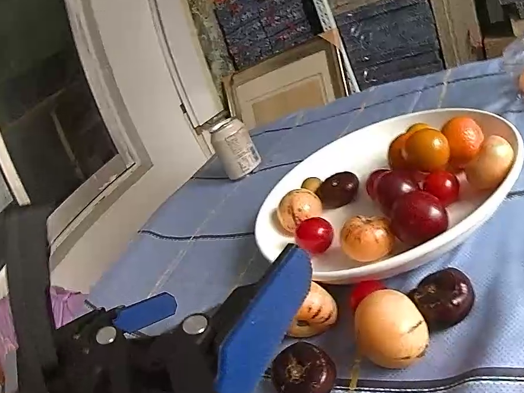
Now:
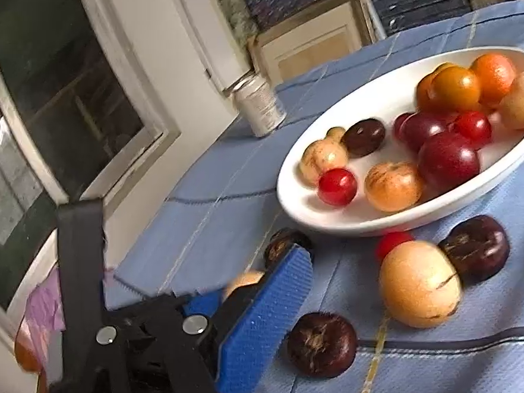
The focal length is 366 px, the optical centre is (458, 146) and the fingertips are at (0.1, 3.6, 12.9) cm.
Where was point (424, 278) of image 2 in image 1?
[396, 322]
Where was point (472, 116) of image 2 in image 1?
[441, 175]
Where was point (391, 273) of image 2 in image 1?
[365, 317]
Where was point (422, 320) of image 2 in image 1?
[393, 361]
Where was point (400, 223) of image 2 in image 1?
[373, 273]
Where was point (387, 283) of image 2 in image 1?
[361, 327]
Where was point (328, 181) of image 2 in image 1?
[305, 229]
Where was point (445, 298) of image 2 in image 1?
[415, 340]
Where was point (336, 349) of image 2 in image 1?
[316, 379]
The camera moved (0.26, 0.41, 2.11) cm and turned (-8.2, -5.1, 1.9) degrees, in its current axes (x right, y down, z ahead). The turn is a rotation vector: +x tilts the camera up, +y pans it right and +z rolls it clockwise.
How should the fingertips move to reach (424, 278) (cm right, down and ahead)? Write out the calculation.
Same point in image 1: (396, 322)
Lens distortion: too large to triangulate
Depth by eye ~ 16.8 cm
Right of the camera ~ -1.6 cm
Down from the camera ~ 6.4 cm
Offset = (right, down, depth) - fingertips = (-1.6, 6.4, 16.8) - (0.1, 3.6, 12.9) = (-1.7, 2.8, 3.9) cm
Would the fingertips close on that exact spot? no
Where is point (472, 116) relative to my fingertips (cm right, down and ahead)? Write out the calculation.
Same point in image 1: (441, 175)
Lens distortion: small
Without the rotation = (441, 175) rotated by (8.2, 5.1, -1.9) degrees = (474, 123)
Disparity in y = 123 - 116 = 7 px, too small to triangulate
Depth by eye ~ 27.6 cm
Right of the camera = (x - centre x) * depth / focal length = (472 - 458) * 27.6 / 366 = 1.1 cm
Down from the camera = (y - centre y) * depth / focal length = (116 - 146) * 27.6 / 366 = -2.3 cm
Offset = (right, down, depth) - fingertips = (1.1, -2.3, 27.6) - (0.1, 3.6, 12.9) = (1.0, -5.9, 14.7) cm
Would the fingertips close on that exact spot? no
